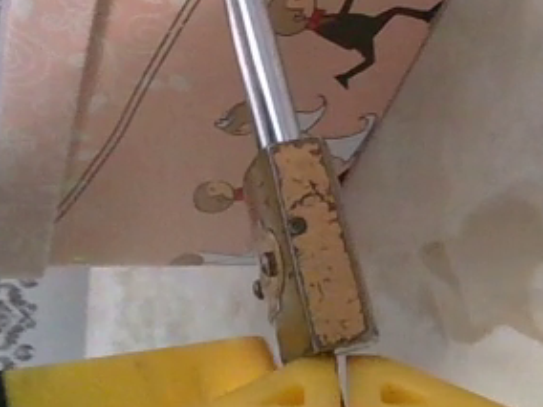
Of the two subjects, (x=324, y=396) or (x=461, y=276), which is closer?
(x=324, y=396)

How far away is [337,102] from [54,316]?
553 millimetres

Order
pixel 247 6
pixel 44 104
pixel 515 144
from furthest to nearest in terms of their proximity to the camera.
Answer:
pixel 44 104 > pixel 515 144 > pixel 247 6

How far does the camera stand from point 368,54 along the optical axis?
0.16m

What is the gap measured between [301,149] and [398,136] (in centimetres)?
7.9

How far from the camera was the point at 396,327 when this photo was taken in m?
0.17

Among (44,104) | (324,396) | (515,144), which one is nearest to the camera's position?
(324,396)

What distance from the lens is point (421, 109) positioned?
0.16 m

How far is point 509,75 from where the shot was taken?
13.5 centimetres

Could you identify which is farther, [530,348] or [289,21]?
[289,21]

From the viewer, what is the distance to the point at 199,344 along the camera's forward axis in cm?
11.1

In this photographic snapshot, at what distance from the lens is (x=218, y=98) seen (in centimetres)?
16.4

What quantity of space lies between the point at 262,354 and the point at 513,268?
0.05m

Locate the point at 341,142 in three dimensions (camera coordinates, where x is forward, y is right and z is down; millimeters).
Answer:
(186, 18, -15)

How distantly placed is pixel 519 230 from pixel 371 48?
0.177 feet

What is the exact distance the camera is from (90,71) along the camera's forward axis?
15.4 cm

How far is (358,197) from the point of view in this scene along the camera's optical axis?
19.1cm

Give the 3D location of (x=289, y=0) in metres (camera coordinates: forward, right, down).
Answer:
(0.148, 0.004, -0.041)

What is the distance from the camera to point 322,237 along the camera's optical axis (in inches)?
3.75

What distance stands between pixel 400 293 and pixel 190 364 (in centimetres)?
7.3

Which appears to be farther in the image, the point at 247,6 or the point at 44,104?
the point at 44,104

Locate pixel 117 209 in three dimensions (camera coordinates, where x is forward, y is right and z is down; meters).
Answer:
(0.191, -0.038, 0.001)

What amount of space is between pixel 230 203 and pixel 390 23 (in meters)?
0.07
